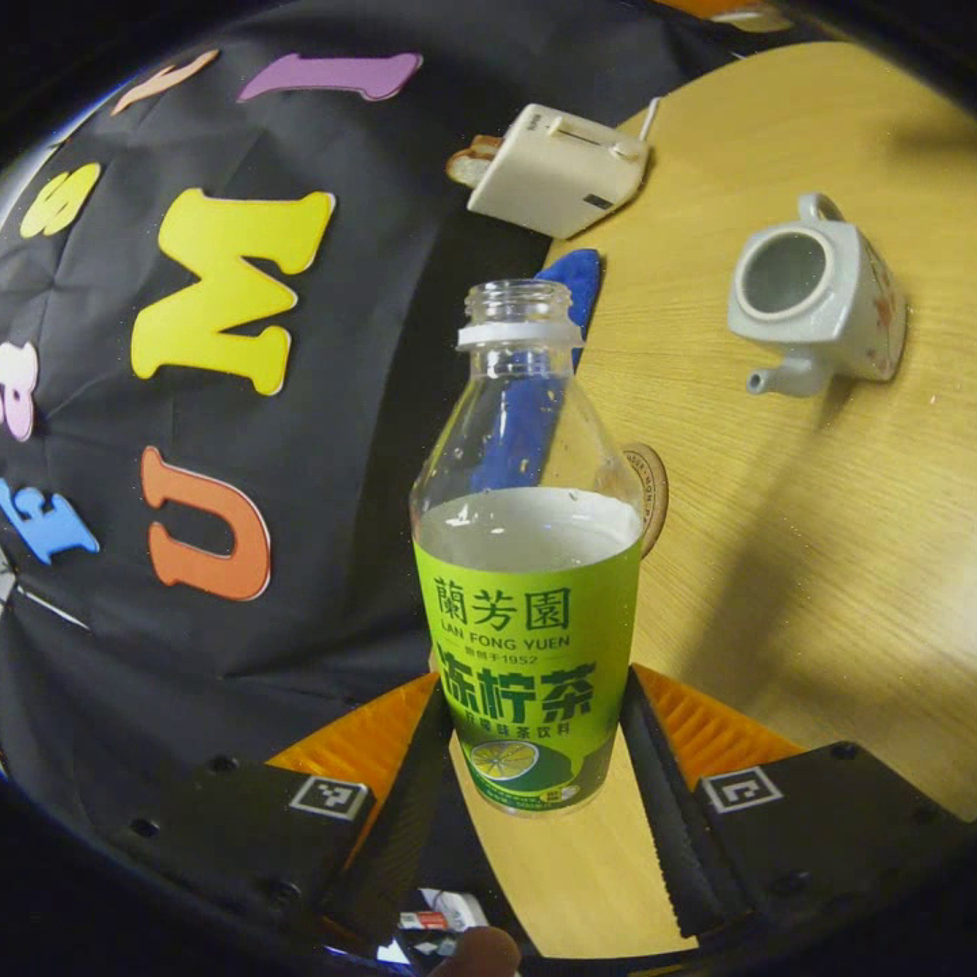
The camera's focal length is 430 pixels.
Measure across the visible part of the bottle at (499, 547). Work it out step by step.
True size ≈ 5.3 cm
Edges: (416, 551), (638, 543)
Size in the image = sqrt((638 - 416)^2 + (551 - 543)^2) = 222 px
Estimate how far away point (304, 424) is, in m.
0.55
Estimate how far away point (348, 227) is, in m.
0.42
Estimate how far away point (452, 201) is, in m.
0.44
